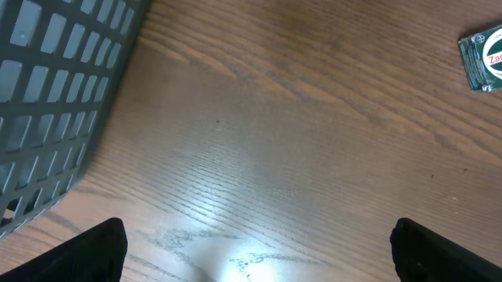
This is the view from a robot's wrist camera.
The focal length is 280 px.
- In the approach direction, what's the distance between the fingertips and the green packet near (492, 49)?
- 8.9 inches
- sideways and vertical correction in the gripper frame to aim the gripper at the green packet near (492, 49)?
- 9.7 inches right, 1.2 inches up
